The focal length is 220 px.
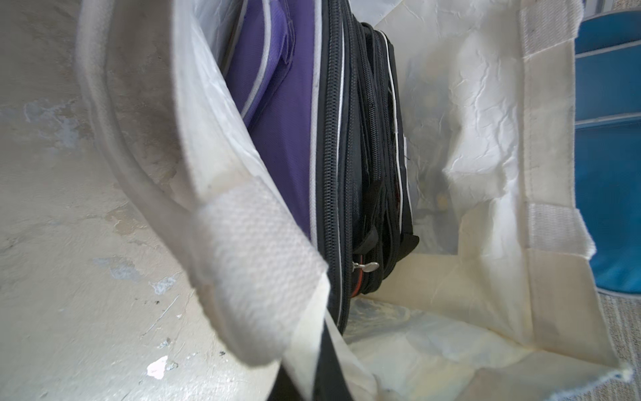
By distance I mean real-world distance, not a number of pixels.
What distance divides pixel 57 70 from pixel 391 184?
0.309 metres

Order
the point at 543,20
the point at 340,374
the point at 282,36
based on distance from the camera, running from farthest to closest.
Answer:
the point at 543,20
the point at 282,36
the point at 340,374

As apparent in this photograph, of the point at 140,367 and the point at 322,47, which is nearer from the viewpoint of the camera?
the point at 322,47

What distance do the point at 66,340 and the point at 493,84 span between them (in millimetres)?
416

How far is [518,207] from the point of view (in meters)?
0.193

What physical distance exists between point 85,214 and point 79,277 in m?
0.049

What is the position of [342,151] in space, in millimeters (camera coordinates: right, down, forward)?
(19, -29, 154)

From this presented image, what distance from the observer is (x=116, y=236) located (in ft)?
0.660

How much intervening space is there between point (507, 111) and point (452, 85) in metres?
0.057

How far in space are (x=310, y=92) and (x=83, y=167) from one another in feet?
0.671

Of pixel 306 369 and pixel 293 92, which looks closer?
pixel 306 369

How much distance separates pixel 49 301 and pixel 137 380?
3.74 inches

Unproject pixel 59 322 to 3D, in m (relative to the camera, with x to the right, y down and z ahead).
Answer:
(-0.198, 0.092, 0.174)

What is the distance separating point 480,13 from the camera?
206mm

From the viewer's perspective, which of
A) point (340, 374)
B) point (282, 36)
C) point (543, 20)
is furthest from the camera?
point (543, 20)

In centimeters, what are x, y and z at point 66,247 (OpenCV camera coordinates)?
(-19.9, 3.8, 18.0)

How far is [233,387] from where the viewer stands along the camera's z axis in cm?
25.6

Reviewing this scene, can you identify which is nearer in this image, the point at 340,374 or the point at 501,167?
the point at 340,374

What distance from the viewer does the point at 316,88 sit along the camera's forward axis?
13.9cm

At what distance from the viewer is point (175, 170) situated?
23.6cm

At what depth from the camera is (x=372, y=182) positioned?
7.66 inches

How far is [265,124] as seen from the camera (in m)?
0.151

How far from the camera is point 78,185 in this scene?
18.8 cm
